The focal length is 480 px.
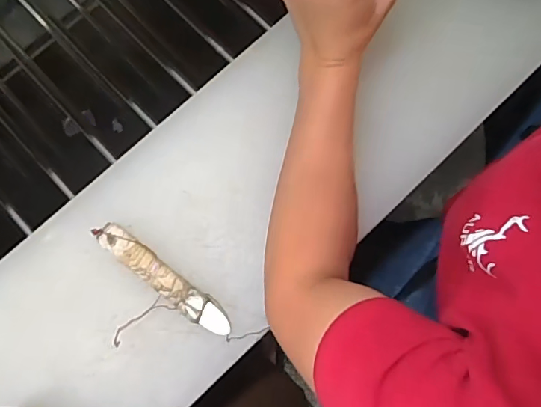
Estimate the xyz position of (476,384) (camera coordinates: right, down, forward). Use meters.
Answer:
(0.098, 0.086, 0.226)

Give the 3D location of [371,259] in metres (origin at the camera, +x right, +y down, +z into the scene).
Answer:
(0.144, 0.080, 0.677)

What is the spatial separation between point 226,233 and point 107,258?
12.7 centimetres

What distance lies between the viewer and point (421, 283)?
64.6 cm

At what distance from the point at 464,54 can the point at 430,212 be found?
238 mm

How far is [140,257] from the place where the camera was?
0.482 metres

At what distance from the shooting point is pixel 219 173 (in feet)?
1.666

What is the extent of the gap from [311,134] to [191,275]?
0.615ft

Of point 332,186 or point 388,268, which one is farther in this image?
point 388,268

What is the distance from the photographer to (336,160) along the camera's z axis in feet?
1.508

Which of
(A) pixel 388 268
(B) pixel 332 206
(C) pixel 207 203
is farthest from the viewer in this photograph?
(A) pixel 388 268

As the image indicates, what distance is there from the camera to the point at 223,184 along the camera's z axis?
0.507m

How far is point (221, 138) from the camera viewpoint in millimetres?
509

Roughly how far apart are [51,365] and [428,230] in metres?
0.507

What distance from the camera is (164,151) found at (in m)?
0.510

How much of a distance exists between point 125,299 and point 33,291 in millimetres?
102

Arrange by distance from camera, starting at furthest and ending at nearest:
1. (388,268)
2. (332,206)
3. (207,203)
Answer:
(388,268) > (207,203) > (332,206)

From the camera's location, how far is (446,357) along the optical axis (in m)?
0.258

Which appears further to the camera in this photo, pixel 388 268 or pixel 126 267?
pixel 388 268

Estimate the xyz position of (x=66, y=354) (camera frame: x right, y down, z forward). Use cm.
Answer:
(-20.5, 15.1, 47.9)

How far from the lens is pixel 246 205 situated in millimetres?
505

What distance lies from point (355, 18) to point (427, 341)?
0.282 m
